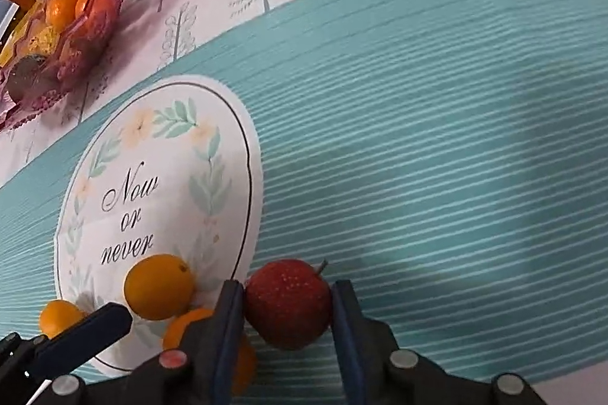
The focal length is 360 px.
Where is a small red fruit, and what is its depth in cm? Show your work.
Pixel: (286, 307)
Opposite edges: (287, 259), (287, 349)
Span in pixels = 349 - 259 = 90 px
Actual span: about 3.0 cm
Depth = focal length * actual span / span in pixels = 360 * 3.0 / 90 = 12.0 cm
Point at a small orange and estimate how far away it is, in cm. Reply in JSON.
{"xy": [60, 316], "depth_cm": 19.0}
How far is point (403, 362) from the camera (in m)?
0.076
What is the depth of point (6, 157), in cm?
41.3
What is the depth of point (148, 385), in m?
0.067
